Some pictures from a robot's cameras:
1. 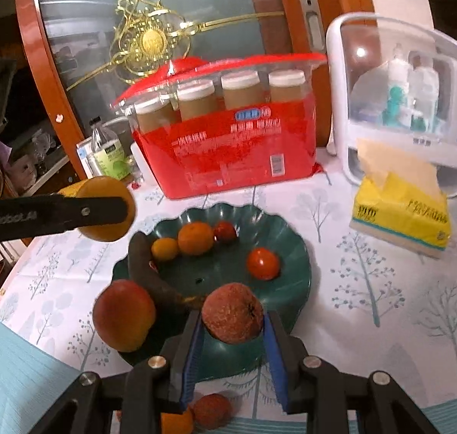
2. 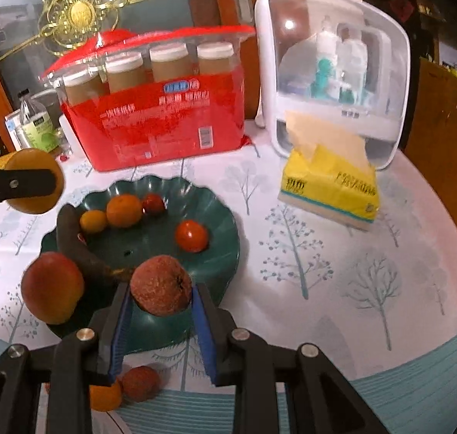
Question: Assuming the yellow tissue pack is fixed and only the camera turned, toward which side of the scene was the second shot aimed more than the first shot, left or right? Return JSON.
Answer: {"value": "right"}

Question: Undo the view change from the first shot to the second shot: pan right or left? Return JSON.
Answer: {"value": "left"}

